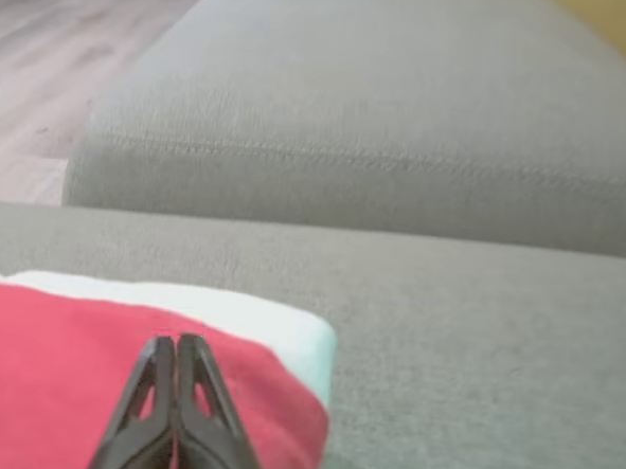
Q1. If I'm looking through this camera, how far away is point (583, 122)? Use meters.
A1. ~0.483 m

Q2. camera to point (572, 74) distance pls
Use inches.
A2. ~22.4 in

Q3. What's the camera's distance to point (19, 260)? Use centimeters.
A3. ~21.1 cm

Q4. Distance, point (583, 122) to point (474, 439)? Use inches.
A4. ~15.2 in

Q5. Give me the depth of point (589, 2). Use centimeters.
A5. ~90.6 cm

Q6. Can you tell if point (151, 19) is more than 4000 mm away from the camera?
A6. no

